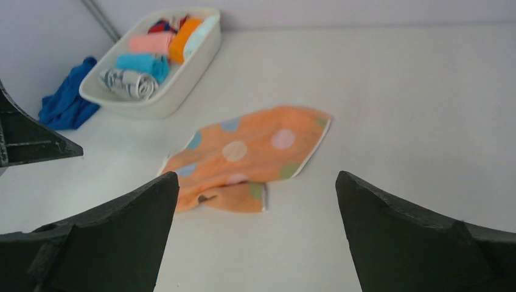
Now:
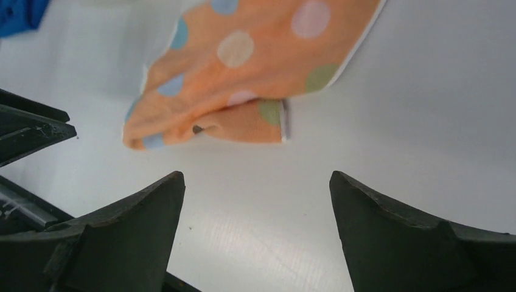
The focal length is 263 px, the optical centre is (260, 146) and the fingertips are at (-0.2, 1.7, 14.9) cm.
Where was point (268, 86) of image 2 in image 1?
[255, 173]
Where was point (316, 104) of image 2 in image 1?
[286, 187]
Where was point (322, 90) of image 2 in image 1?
[290, 179]
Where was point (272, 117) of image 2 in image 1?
[256, 193]
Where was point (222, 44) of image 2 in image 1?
[225, 147]
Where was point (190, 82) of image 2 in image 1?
[200, 168]
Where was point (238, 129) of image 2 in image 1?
[232, 199]
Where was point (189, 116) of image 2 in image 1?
[197, 189]
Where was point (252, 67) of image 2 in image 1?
[245, 162]
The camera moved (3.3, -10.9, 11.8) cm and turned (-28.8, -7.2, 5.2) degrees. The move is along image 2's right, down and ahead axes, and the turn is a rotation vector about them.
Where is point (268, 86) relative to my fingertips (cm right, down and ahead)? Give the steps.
Match in image 1: (255, 173)
Lens distortion: small
Corrected for the turn = (255, 173) rotated by (28.8, 7.2, -5.2) degrees = (286, 33)
Disparity in y = 33 - 86 = -53 px
Pixels from centre = 33 - 146 = -113 px
Depth = (focal length * move down - pixels from centre * move ahead) / disparity = (263 * (-10.9) - (-113) * 11.8) / (-53) = (-2866.7 - (-1333.4)) / (-53) = -1533.3 / (-53) = 28.9 cm
Right of the camera = (x - centre x) * depth / focal length = (268 - 260) * 28.9 / 263 = 0.9 cm
Down from the camera = (y - centre y) * depth / focal length = (86 - 146) * 28.9 / 263 = -6.6 cm
Offset = (right, down, depth) - fingertips = (0.9, -6.6, 28.9) - (-0.2, 1.7, 14.9) = (1.1, -8.3, 14.0) cm
Between the fingers? no
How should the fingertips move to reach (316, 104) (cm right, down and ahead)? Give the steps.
Match in image 1: (286, 187)
Lens distortion: small
Corrected for the turn = (286, 187) rotated by (28.8, 7.2, -5.2) degrees = (321, 46)
Disparity in y = 46 - 104 = -58 px
Pixels from centre = 46 - 146 = -100 px
Depth = (focal length * move down - pixels from centre * move ahead) / disparity = (263 * (-10.9) - (-100) * 11.8) / (-58) = (-2866.7 - (-1180)) / (-58) = -1686.7 / (-58) = 29.1 cm
Right of the camera = (x - centre x) * depth / focal length = (316 - 260) * 29.1 / 263 = 6.2 cm
Down from the camera = (y - centre y) * depth / focal length = (104 - 146) * 29.1 / 263 = -4.6 cm
Offset = (right, down, depth) - fingertips = (6.2, -4.6, 29.1) - (-0.2, 1.7, 14.9) = (6.4, -6.3, 14.2) cm
Between the fingers? no
